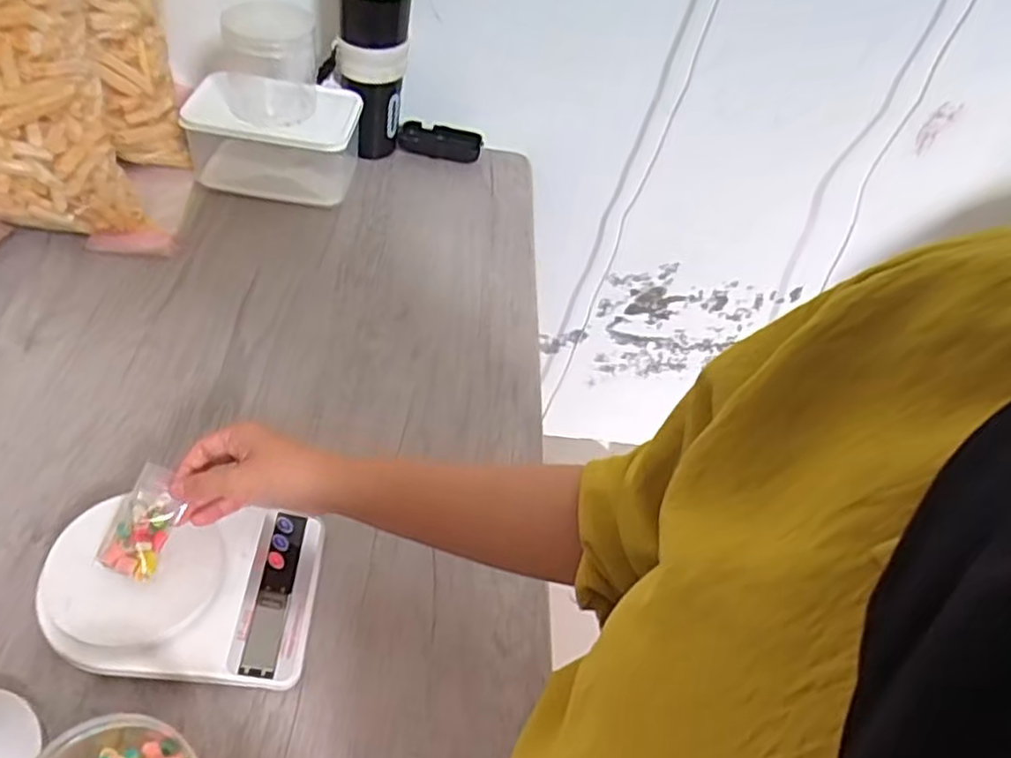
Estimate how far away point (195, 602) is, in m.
0.463
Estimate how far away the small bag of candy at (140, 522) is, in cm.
48.2
